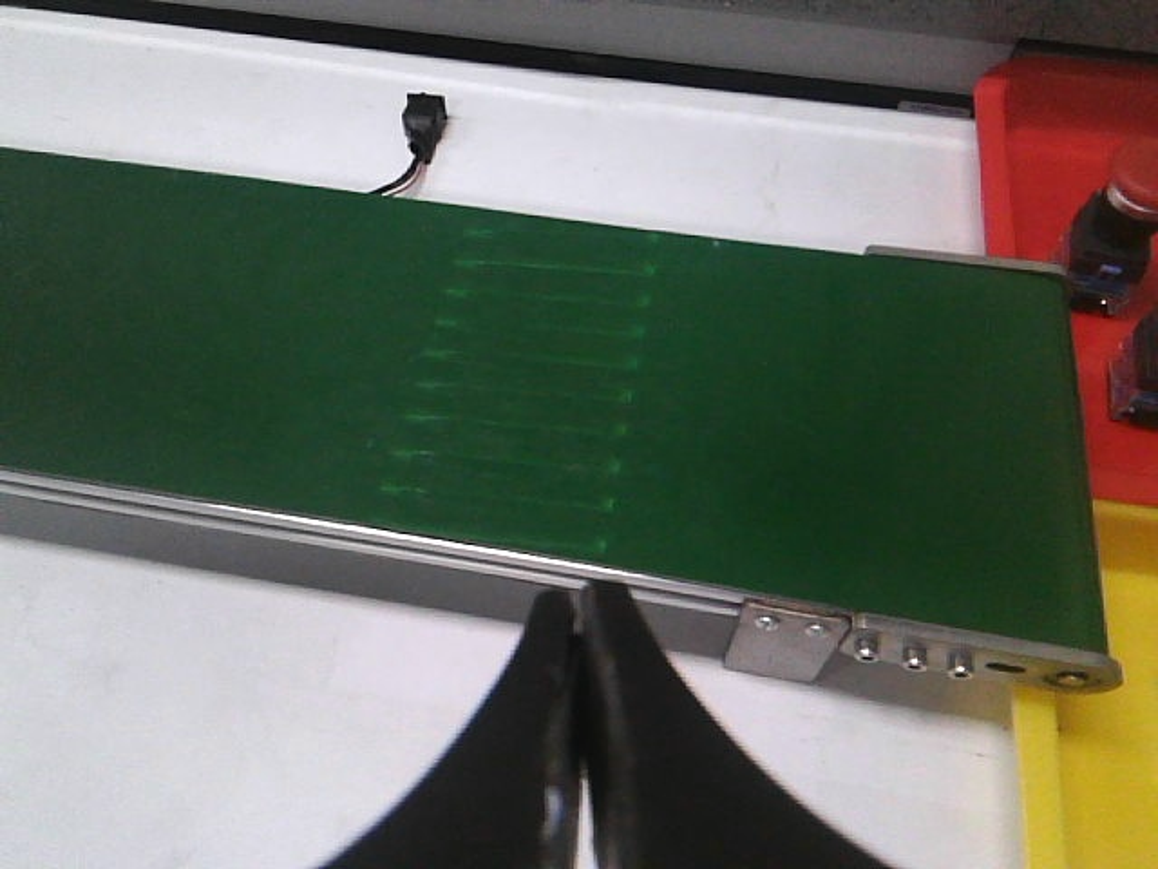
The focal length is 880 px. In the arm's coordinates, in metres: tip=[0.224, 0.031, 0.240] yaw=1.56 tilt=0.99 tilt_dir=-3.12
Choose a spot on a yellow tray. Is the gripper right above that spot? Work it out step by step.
Yellow tray: at (1088, 750)
Spot straight below the gripper: (631, 868)
Offset right in the image ≈ 0.163 m
Offset up in the image ≈ 0.042 m
Image right, in the arm's axes = (cos(yaw), sin(yaw)) = (cos(1.56), sin(1.56)) = (0.011, 1.000)
Image up, in the arm's axes = (-sin(yaw), cos(yaw)) = (-1.000, 0.011)
Move = offset right × image right + offset up × image up = 0.163 × (0.011, 1.000) + 0.042 × (-1.000, 0.011) = (-0.040, 0.163) m
Target = tip + move = (0.224, 0.031) + (-0.040, 0.163) = (0.184, 0.194) m
Length of the move = √((-0.040)² + 0.163²) = 0.168 m
Lined up (within 0.02 m)? 0.168 ≥ 0.02, so no
